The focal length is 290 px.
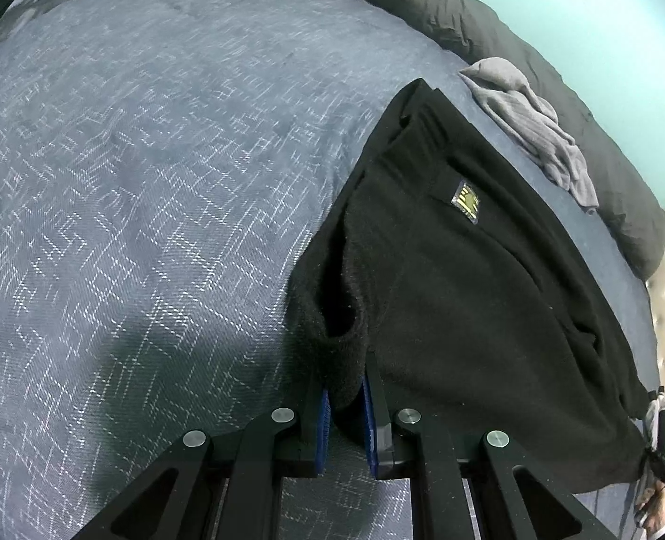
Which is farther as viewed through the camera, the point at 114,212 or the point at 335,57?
the point at 335,57

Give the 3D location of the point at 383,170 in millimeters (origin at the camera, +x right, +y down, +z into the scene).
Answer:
(34, -67, 185)

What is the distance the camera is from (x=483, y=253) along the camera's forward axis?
0.189 m

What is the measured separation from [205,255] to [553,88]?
0.910 m

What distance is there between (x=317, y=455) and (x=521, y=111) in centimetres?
58.8

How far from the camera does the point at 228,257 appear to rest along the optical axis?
0.122m

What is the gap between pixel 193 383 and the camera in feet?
0.313

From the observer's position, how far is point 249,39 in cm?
21.4

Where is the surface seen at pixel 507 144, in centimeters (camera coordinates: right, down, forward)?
(29.0, -21.5, 39.1)

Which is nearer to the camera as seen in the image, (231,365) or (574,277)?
(231,365)

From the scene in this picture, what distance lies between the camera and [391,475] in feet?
0.195

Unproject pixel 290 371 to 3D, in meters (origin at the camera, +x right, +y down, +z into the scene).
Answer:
(-0.018, 0.042, 0.114)

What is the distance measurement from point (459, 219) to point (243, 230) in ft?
0.486

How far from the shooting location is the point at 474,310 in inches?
6.66

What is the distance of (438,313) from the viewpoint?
157 millimetres

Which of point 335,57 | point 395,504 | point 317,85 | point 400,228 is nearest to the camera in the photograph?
point 395,504

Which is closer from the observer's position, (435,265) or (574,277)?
(435,265)

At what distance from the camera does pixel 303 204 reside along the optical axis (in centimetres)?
15.3

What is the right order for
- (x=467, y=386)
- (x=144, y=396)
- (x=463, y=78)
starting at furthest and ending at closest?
(x=463, y=78) > (x=467, y=386) > (x=144, y=396)

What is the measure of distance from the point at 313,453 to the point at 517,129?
22.50 inches

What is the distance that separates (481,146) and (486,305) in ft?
0.529

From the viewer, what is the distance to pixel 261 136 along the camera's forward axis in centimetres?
16.2

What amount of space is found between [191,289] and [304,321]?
49 mm
